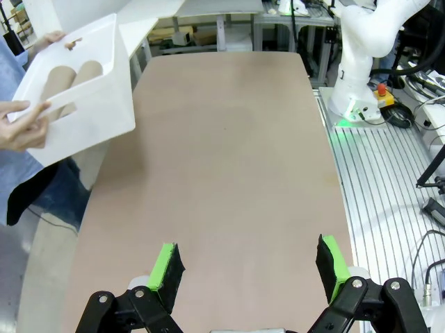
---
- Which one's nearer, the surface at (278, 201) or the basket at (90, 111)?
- the basket at (90, 111)
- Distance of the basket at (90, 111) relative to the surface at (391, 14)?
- 31.3 inches
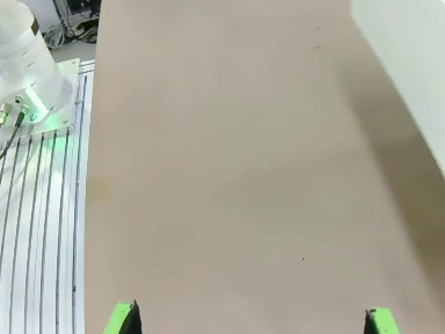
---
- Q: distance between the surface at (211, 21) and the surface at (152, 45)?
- 5.2 inches
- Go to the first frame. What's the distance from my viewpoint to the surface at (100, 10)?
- 70.8 inches
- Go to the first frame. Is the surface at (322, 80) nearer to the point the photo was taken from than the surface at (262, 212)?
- nope
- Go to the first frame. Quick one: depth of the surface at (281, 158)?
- 23.7 inches
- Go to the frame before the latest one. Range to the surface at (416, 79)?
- 33.1 inches
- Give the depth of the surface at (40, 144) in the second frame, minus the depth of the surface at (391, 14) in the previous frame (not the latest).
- 13.2 inches
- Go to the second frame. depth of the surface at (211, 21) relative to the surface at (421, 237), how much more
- 12.6 inches
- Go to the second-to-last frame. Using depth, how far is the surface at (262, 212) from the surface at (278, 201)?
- 1.8 inches
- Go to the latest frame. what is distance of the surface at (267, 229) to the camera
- 20.1 inches
